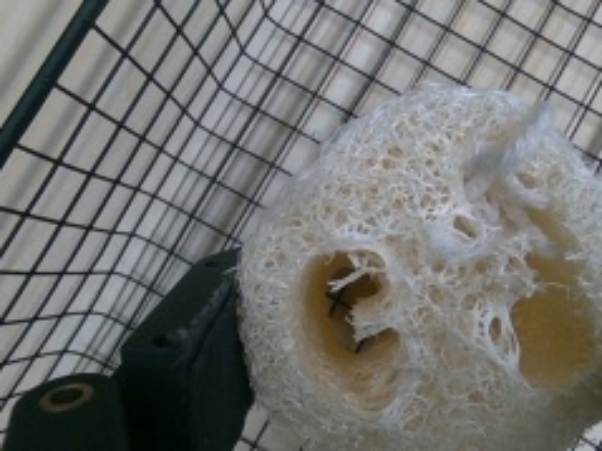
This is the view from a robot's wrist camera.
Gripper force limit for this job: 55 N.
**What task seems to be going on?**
The gripper seems to be picking up or placing a loofah sponge in a wire basket.

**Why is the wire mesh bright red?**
It isn't red; the mesh is dark, close to black.

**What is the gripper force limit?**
55 N

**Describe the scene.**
A pale, fibrous loofah sponge with large holes and a white cord fills the right side of the view. A dark green gripper part is beside it at the lower left. Behind them is a dark wire mesh basket, with a pale surface visible through it.

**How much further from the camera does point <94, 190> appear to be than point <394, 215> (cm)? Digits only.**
11.0

